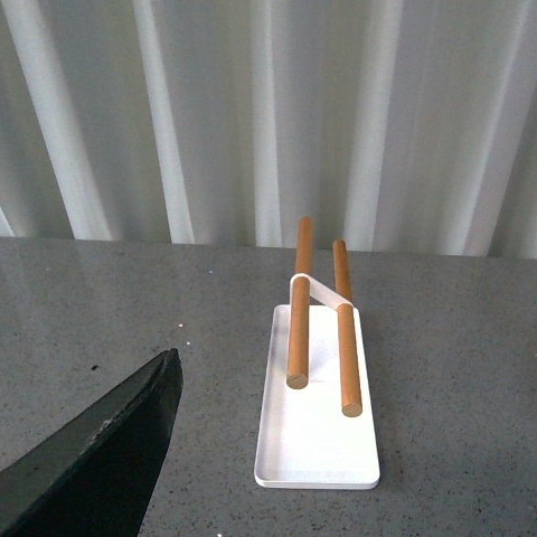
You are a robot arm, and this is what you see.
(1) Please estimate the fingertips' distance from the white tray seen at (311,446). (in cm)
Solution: 32.7 centimetres in a straight line.
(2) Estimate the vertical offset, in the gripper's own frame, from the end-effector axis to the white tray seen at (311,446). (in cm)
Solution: It's 26.4 centimetres down.
